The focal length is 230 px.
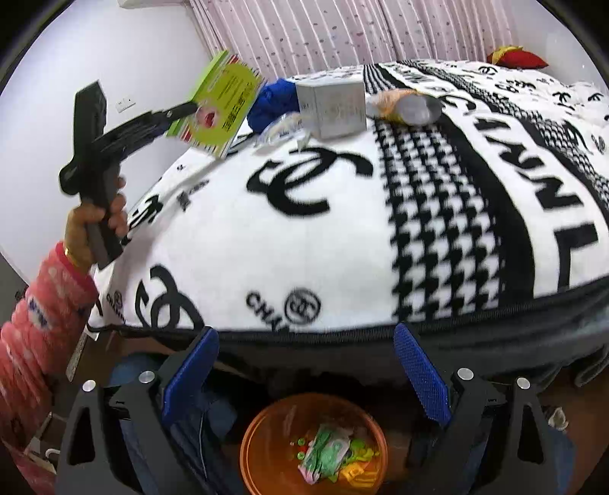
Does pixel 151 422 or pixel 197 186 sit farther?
pixel 197 186

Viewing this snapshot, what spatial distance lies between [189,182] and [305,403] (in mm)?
389

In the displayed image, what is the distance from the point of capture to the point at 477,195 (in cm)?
13.0

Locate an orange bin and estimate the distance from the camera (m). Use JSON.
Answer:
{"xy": [251, 430], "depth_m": 0.316}

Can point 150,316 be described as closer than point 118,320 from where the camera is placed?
Yes

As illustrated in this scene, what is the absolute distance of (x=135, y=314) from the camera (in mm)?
223

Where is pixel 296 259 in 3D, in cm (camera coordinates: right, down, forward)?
(-0.7, -0.4, 16.4)

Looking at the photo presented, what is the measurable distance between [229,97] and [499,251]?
0.33 m

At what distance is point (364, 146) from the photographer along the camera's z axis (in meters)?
0.20

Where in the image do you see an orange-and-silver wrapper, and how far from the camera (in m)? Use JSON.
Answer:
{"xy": [407, 105], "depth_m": 0.173}

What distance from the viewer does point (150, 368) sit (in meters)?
0.28

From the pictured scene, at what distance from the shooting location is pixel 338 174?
18.3 centimetres

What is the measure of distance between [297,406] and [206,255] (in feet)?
1.03

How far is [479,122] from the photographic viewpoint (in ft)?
0.62

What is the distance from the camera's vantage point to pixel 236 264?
0.18 m

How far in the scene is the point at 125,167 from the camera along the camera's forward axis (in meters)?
1.07

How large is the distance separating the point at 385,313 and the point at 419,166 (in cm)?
12.3

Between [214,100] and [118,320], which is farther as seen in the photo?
[118,320]

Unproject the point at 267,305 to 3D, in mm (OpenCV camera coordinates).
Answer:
(-28, 30, 167)

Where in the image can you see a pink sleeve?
[42, 324]
